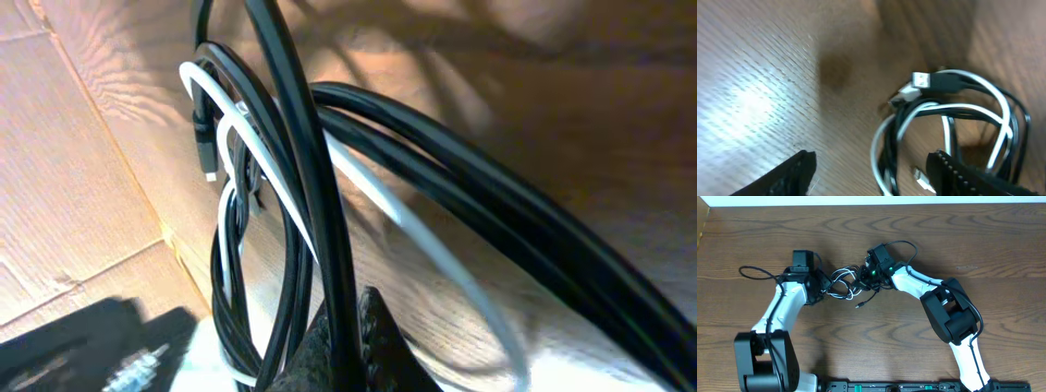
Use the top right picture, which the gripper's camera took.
- What's the minimum gripper opening that fits around the silver USB plug at column 920, row 80?
- 14 millimeters
- What is the depth value of the silver USB plug at column 920, row 80?
(A) 256 millimeters
(B) 140 millimeters
- B
